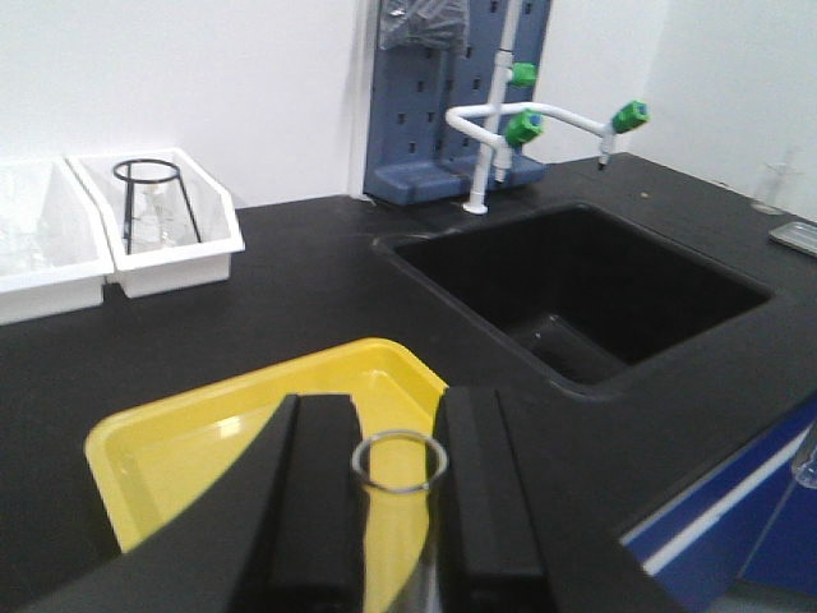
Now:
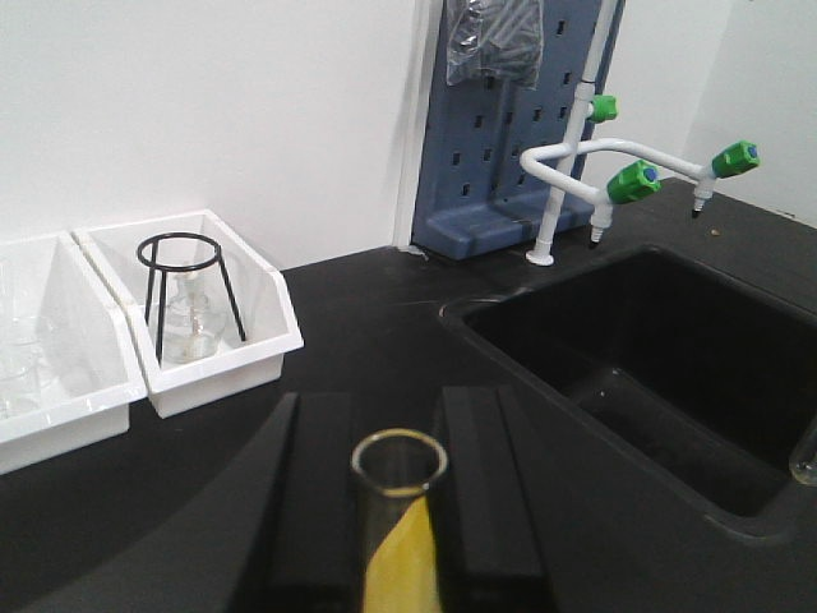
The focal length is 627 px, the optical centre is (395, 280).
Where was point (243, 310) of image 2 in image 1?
[200, 224]
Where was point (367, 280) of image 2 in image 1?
[317, 217]
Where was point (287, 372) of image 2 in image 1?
[236, 276]
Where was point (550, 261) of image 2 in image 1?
[484, 210]
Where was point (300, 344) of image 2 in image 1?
[242, 247]
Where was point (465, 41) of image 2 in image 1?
[394, 12]
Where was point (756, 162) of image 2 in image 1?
[644, 119]
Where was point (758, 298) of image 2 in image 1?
[664, 244]
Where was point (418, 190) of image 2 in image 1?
[367, 146]
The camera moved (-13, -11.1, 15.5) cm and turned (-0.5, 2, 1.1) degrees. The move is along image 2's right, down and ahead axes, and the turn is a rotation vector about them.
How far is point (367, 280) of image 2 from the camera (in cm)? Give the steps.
Match in image 1: (317, 217)
Lens distortion: small
Corrected for the turn = (317, 217) rotated by (0.5, -2, -1.1) degrees = (293, 213)
Disparity in x = 293 − 367 = -74 px
Pixels from centre = 293 − 395 = -102 px
Depth = (focal length × move right − pixels from centre × move ahead) / disparity = (627 × (-13) − (-102) × 15.5) / (-74) = (-8151 − (-1581)) / (-74) = -6570 / (-74) = 88.8 cm
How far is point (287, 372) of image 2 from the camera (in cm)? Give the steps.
Match in image 1: (236, 276)
Lens distortion: small
Corrected for the turn = (236, 276) rotated by (0.5, -2, -1.1) degrees = (212, 274)
Disparity in y = 274 − 372 = -98 px
Pixels from centre = 274 − 280 = -6 px
Depth = (focal length × move down − pixels from centre × move ahead) / disparity = (627 × (-11.1) − (-6) × 15.5) / (-98) = (-6959.7 − (-93)) / (-98) = -6866.7 / (-98) = 70.1 cm
